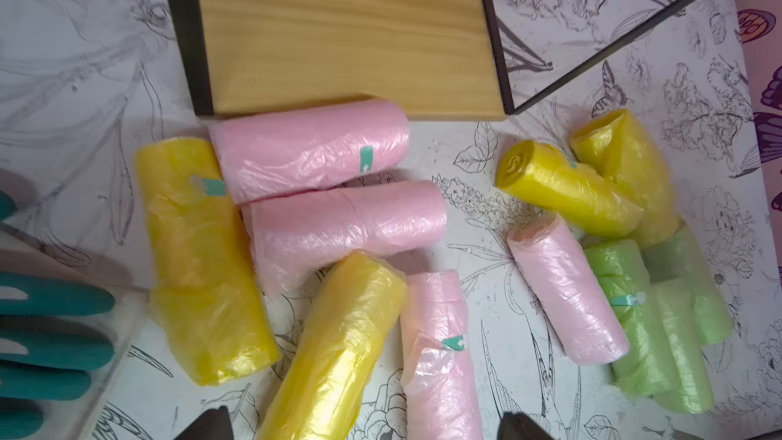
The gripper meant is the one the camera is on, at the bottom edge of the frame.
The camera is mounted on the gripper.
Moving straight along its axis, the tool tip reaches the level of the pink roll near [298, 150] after 15.6 cm.
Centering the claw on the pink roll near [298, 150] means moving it 4.6 cm left and 4.6 cm up.
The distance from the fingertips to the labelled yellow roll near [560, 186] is 28.9 cm.
